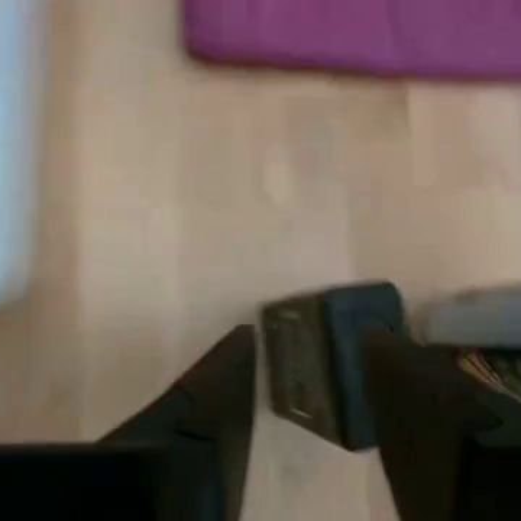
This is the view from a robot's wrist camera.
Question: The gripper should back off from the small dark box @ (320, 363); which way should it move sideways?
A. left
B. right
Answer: A

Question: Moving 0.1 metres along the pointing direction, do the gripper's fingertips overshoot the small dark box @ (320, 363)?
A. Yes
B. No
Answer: A

